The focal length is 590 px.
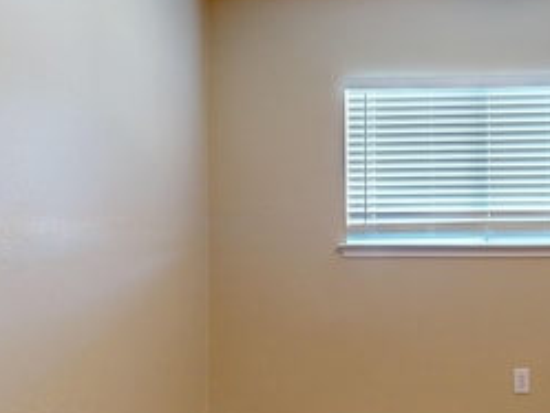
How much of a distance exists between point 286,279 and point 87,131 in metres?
1.28

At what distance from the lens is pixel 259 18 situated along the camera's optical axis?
131 inches

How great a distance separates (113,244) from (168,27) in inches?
43.7

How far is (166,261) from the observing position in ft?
9.81

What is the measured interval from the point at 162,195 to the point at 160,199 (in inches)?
1.1

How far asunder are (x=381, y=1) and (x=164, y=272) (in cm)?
176

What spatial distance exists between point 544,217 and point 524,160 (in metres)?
0.32

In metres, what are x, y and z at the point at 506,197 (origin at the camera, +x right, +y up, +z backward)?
(1.22, 0.05, -2.90)

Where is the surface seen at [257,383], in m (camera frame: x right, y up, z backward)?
(-0.06, -0.96, -3.30)

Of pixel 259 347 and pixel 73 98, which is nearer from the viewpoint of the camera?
pixel 73 98

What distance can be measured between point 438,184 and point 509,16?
954 mm

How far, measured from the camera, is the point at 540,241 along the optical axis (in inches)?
110

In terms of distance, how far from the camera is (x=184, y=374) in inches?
124

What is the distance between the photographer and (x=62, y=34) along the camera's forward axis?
235 cm

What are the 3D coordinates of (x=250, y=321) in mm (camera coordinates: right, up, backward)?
(-96, -626, -3318)

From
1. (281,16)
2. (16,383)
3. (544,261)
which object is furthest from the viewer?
(281,16)

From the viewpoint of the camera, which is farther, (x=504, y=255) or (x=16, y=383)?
(x=504, y=255)

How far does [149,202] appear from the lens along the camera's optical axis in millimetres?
2855

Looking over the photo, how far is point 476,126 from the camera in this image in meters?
2.97

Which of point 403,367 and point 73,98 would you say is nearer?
point 73,98

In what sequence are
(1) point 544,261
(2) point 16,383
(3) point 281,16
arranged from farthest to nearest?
(3) point 281,16
(1) point 544,261
(2) point 16,383

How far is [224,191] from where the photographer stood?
3384 mm

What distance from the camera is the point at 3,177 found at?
207cm
